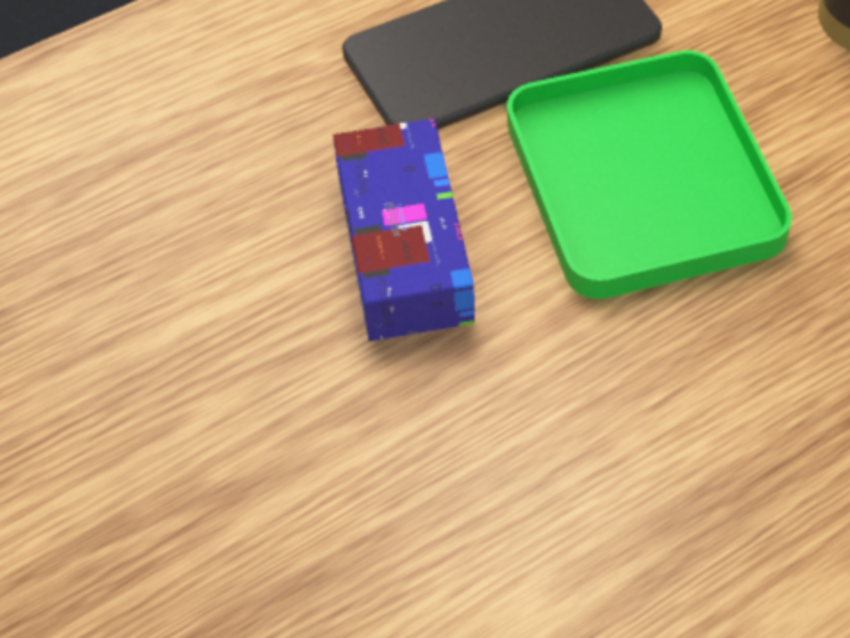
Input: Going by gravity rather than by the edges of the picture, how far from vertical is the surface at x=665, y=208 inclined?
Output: 90°
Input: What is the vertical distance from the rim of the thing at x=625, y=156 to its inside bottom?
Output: 13 mm
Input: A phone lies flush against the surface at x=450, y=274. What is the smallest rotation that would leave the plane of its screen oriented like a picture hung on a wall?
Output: 90°
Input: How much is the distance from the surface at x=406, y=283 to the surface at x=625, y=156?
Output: 145 mm
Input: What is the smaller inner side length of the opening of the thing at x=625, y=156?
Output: 106 mm
